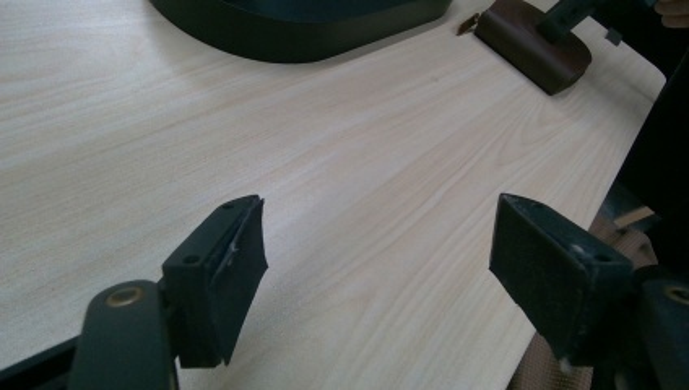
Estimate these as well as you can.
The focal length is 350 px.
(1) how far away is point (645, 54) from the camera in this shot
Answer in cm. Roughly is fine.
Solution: Estimated at 49 cm.
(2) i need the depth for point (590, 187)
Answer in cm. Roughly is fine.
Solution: Point (590, 187) sits about 26 cm away.
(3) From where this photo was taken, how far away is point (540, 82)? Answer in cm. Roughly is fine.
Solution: Approximately 32 cm.
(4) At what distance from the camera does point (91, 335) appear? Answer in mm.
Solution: It's roughly 56 mm from the lens.
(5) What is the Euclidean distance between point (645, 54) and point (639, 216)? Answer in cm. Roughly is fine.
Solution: Straight line: 102 cm.
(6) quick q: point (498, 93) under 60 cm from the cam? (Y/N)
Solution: Y
